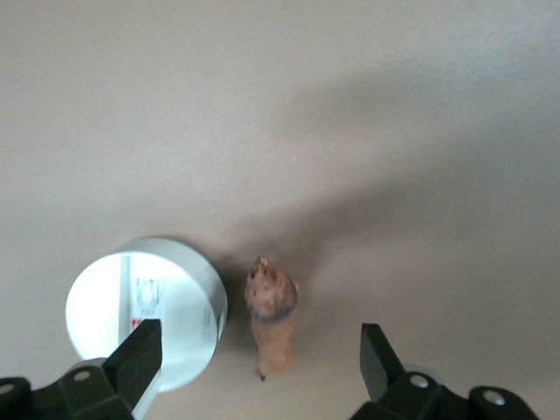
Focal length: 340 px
Which lies nearer to the arm's fingertips, the lion statue at (273, 319) or the white round disc at (182, 315)?
lion statue
